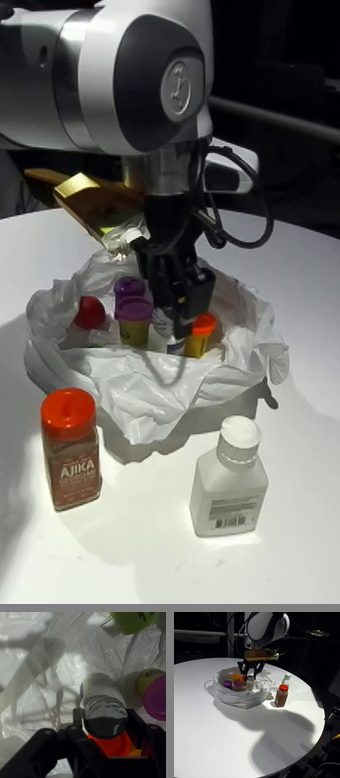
1. Quick one: depth of the spot at 85,621?
Approx. 190 mm
2. the spot at 78,635 or the spot at 121,729 nearer to camera
The spot at 121,729
3. How far into the scene is the dark cap located at 105,729, counting from the camera?
Approx. 148 mm
4. Which is the more distant of the spot at 30,753 and the spot at 151,649?
The spot at 151,649
5. From this vantage point, how far off is the spot at 15,693?
Approx. 182 mm
6. how far away is the spot at 104,732 from the camera in this shot
Approx. 149 mm
